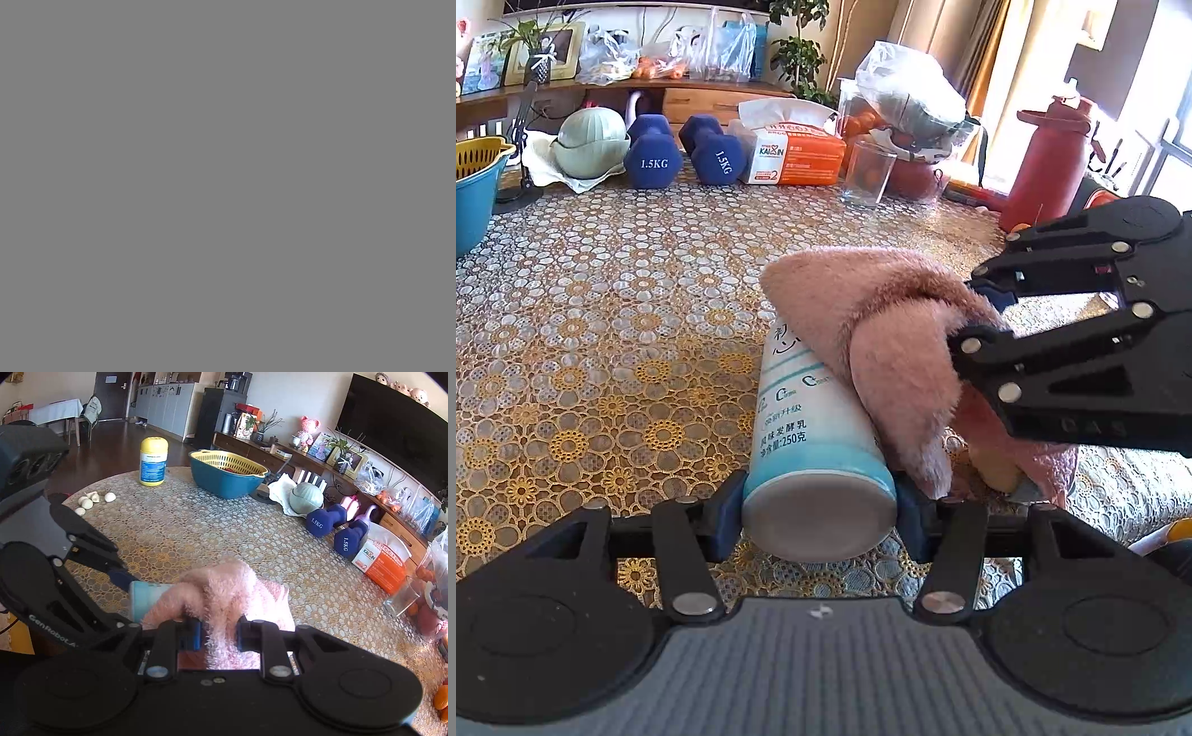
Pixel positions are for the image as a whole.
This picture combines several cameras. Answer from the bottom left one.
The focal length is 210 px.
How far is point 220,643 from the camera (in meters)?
0.10

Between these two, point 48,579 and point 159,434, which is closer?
point 48,579

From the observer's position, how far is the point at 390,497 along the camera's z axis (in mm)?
1133

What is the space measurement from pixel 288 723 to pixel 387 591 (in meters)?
0.48

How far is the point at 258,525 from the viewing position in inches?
16.46

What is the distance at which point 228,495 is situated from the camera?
0.45m

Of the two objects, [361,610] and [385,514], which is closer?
[361,610]

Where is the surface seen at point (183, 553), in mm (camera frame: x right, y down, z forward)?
(-55, -15, 309)

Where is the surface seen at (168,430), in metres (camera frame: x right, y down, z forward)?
(-0.871, -2.226, 2.912)

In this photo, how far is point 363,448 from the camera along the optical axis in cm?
129.3

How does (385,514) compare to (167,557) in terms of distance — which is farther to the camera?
(385,514)

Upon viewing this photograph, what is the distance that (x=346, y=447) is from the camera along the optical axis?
1.38 meters

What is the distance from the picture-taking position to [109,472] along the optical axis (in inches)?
66.77

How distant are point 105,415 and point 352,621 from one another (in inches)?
227.17

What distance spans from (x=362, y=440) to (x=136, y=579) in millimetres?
1976

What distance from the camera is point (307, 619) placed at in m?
0.27

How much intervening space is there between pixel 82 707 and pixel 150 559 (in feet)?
0.85
